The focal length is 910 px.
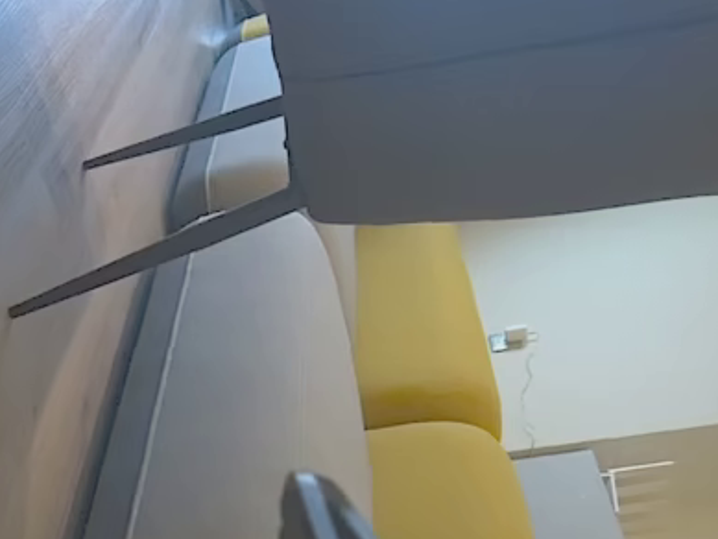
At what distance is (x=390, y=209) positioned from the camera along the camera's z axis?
1.064 meters

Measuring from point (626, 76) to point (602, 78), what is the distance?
20mm

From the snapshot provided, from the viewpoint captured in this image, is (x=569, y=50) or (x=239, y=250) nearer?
(x=569, y=50)

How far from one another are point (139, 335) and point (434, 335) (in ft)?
3.383

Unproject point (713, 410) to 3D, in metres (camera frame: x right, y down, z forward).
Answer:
(0.876, 0.369, 2.529)

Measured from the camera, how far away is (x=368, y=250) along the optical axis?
9.029 ft

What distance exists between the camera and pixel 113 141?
171.1 cm

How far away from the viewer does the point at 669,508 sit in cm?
259.7

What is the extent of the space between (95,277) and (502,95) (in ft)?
1.669

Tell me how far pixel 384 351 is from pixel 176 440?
1.173 m

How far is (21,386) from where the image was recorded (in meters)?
1.070

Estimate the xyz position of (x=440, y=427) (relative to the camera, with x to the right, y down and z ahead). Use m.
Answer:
(0.173, 0.353, 2.084)

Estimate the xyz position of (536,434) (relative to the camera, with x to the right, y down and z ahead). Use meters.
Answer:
(0.453, 0.441, 2.523)

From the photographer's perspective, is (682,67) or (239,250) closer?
(682,67)

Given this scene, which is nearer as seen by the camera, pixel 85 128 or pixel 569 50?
pixel 569 50

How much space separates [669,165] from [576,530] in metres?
1.353

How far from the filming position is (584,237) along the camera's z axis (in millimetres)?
3347

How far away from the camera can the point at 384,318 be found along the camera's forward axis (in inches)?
95.89

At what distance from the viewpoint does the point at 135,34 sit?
2.054 metres

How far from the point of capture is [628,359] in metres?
2.752

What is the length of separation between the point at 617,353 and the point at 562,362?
0.484ft
